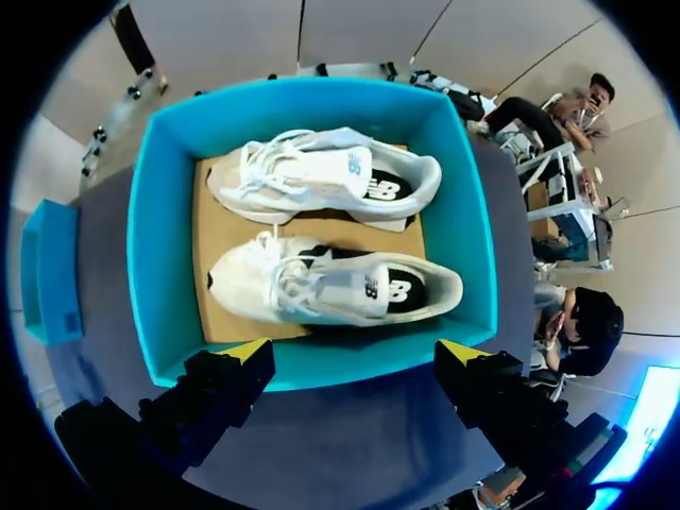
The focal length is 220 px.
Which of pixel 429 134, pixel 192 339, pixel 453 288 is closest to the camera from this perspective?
pixel 453 288

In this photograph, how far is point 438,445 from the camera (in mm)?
334

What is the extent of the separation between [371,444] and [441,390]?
165 mm

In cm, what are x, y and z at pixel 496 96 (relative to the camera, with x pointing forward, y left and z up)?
(125.2, -124.0, 144.7)

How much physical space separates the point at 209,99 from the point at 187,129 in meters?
0.065

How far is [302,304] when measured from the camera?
204 millimetres

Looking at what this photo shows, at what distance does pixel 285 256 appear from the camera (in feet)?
0.720

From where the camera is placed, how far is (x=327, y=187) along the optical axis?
0.203m

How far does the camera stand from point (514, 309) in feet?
1.262

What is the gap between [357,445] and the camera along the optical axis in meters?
0.302

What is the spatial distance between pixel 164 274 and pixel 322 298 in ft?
0.635

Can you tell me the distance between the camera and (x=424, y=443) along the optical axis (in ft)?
1.076

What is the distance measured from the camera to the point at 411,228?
336mm

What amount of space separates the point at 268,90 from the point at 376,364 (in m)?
0.298

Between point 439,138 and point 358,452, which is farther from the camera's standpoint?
point 358,452

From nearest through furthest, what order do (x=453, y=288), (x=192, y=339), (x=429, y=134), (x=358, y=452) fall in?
(x=453, y=288)
(x=192, y=339)
(x=429, y=134)
(x=358, y=452)

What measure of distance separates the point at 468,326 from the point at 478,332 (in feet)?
0.086

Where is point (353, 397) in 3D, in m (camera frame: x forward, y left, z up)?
(0.308, 0.003, -0.216)

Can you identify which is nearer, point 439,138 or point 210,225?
point 439,138

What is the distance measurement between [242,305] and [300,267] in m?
0.083

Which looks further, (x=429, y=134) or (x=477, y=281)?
(x=429, y=134)

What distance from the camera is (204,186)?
271 millimetres

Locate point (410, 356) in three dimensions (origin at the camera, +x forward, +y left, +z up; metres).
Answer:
(0.190, -0.051, -0.088)
